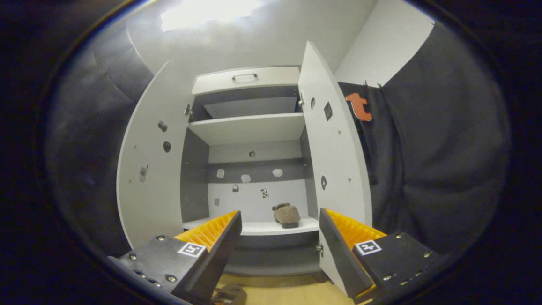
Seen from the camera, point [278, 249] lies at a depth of sixty centimetres.
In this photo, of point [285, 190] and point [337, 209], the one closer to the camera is point [337, 209].
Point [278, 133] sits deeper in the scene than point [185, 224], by twenty-nine centimetres.
